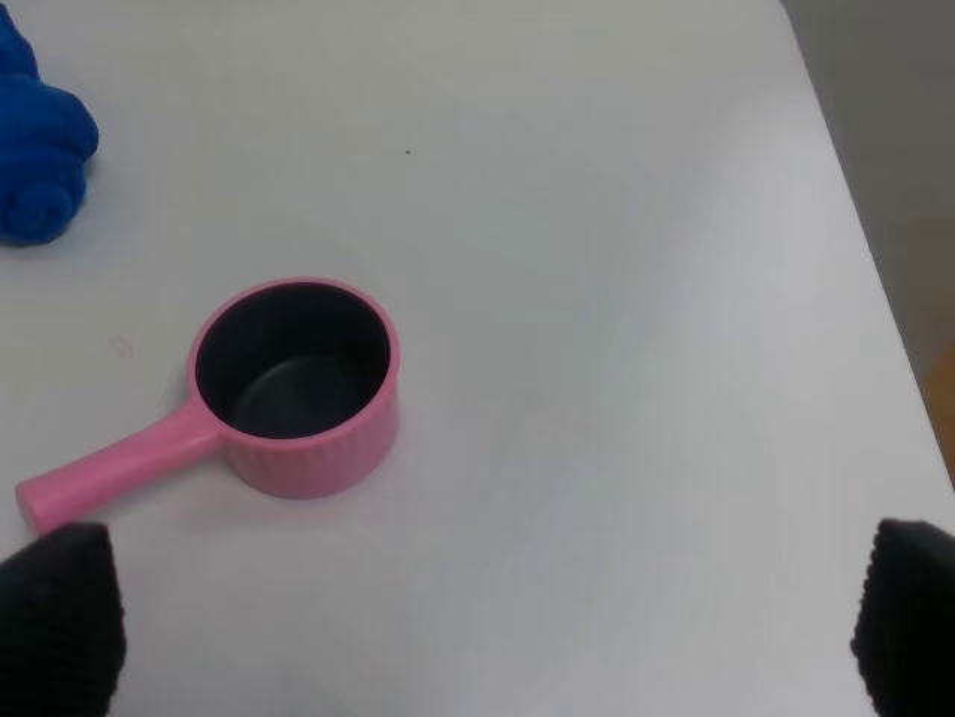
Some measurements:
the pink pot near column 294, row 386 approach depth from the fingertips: 289 mm.
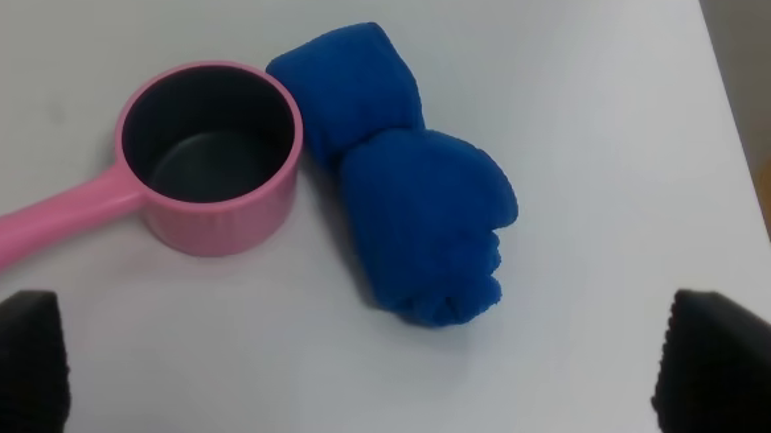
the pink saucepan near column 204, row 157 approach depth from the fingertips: 290 mm.
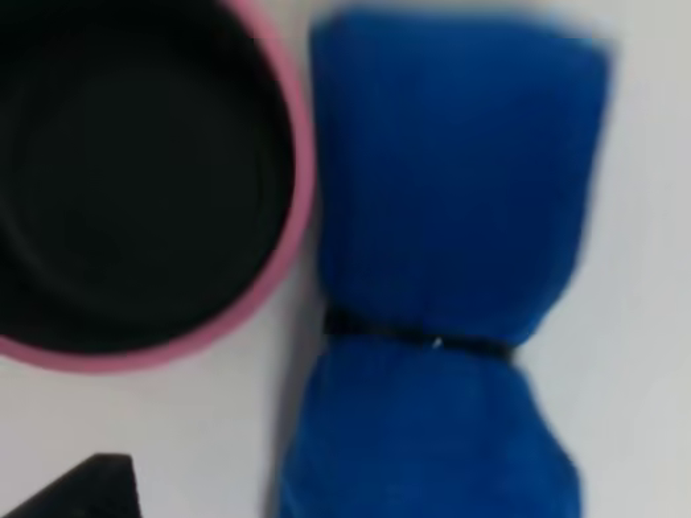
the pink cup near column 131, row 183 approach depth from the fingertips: 103 mm.
